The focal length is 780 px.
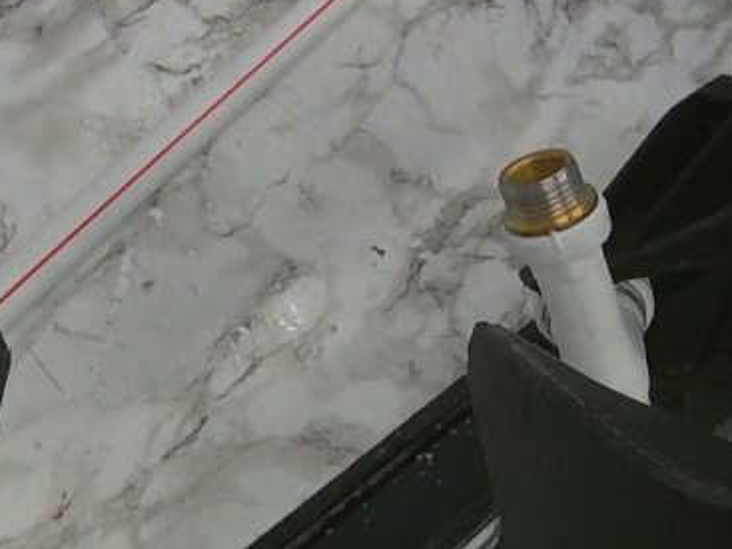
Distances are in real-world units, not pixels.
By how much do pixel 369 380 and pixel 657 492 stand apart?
0.378 metres

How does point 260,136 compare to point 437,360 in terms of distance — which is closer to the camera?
point 260,136

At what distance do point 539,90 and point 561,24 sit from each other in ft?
0.168

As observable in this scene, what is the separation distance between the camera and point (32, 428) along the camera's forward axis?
1.201 feet

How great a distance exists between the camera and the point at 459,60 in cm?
49.4

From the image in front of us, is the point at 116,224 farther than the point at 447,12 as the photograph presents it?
No

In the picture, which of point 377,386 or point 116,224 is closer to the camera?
point 116,224

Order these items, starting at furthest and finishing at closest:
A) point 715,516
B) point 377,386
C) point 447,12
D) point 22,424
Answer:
point 447,12, point 377,386, point 22,424, point 715,516

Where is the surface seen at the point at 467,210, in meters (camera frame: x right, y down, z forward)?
(0.062, -0.040, 0.493)

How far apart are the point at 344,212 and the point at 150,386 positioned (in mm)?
146

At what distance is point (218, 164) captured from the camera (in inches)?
16.40

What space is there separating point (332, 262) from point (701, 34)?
0.349 metres

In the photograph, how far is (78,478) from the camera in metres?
0.376

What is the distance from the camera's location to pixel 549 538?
112mm

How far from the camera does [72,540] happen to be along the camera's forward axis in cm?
37.4

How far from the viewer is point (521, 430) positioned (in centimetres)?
12.2

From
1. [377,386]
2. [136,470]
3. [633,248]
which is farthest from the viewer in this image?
[377,386]

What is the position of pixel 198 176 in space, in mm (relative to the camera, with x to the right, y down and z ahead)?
(-90, -52, 411)

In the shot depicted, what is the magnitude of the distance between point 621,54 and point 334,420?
0.326 m

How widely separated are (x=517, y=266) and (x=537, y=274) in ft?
0.967

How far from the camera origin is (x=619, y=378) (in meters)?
0.228

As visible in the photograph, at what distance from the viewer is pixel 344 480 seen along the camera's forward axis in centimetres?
44.6

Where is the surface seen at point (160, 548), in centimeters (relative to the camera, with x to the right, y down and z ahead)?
(-10.5, 13.9, 39.4)
